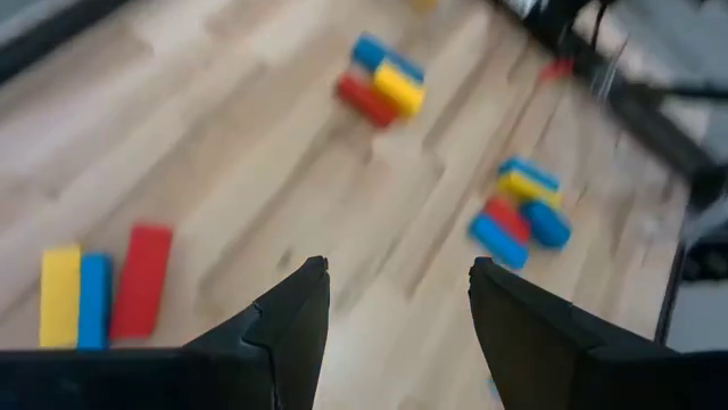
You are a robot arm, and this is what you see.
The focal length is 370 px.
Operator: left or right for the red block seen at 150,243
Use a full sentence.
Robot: The lateral correction needed for the red block seen at 150,243 is to the left.
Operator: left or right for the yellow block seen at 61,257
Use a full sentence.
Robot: The lateral correction needed for the yellow block seen at 61,257 is to the left.
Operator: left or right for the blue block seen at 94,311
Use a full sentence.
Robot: The lateral correction needed for the blue block seen at 94,311 is to the left.
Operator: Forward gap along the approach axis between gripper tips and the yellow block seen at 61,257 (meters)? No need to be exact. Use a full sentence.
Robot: Along the tool axis, the yellow block seen at 61,257 sits beyond the tool tip by 0.15m.
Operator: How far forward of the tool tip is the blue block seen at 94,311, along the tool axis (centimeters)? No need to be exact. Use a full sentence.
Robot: Ignoring sideways offset, the blue block seen at 94,311 is ahead of the fingertips along the gripper's axis by 13cm.
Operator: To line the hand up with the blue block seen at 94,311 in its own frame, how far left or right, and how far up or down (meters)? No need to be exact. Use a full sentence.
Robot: The in-plane displacement from the gripper axis to the blue block seen at 94,311 amounts to 0.21m left and 0.11m down.
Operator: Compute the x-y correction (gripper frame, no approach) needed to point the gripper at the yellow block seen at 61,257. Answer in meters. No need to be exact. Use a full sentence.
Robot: The sideways and vertical offset from the gripper's axis to the yellow block seen at 61,257 is 0.24m left and 0.08m down.
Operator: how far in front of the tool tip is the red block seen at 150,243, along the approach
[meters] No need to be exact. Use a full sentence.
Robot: The remaining forward travel before the fingers are even with the red block seen at 150,243 is 0.18m.
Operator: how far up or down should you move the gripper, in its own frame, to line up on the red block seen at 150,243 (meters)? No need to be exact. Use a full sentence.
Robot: In the tool frame, the vertical correction needed to align with the red block seen at 150,243 is 0.08m down.
